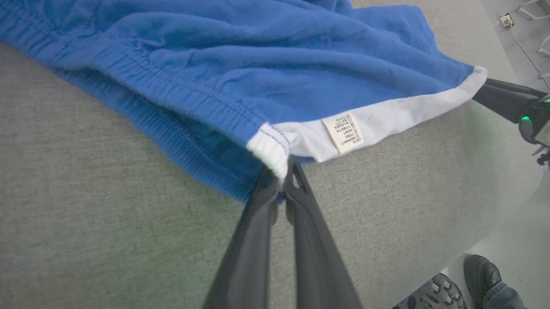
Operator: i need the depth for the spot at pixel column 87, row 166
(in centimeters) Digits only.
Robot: 10.2
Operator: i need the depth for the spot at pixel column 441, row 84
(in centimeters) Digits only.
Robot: 20.1
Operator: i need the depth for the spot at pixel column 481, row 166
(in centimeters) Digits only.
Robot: 23.9
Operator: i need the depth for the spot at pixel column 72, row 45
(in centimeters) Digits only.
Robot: 10.1
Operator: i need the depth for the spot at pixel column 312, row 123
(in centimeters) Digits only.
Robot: 14.8
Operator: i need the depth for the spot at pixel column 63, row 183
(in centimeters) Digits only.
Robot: 9.7
